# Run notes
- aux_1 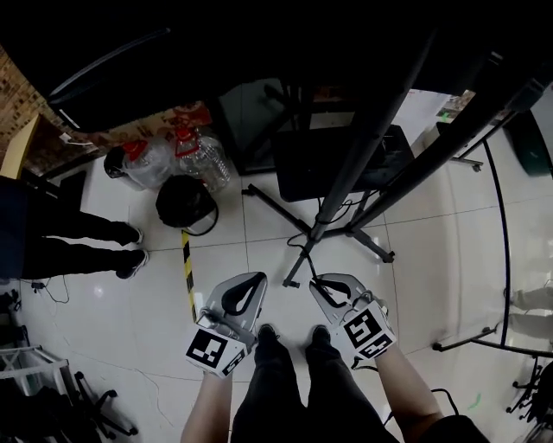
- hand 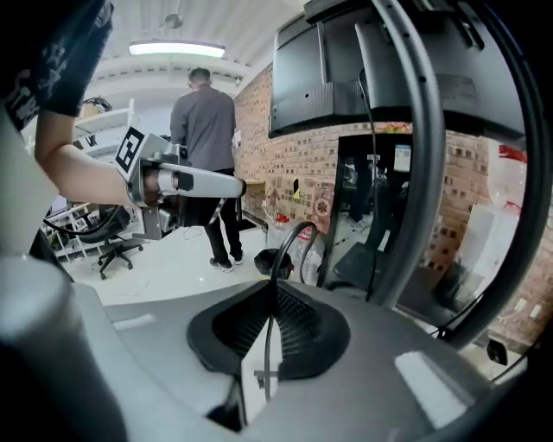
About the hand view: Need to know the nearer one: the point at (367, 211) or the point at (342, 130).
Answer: the point at (367, 211)
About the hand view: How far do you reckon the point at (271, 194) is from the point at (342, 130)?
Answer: about 0.792m
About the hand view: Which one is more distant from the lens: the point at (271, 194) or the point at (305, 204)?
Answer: the point at (271, 194)
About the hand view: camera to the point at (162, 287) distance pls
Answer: about 0.785m
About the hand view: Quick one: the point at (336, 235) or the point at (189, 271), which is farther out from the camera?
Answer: the point at (189, 271)
